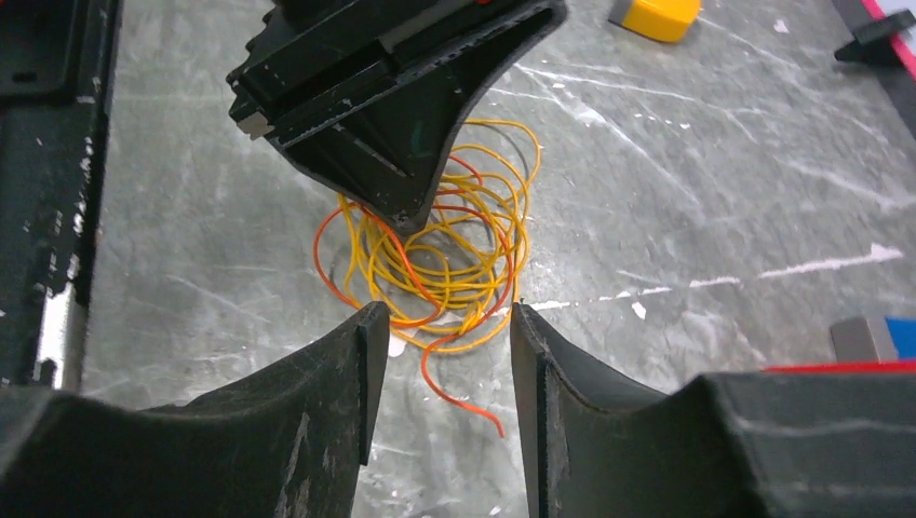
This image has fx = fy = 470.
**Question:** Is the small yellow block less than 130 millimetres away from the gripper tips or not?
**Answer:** no

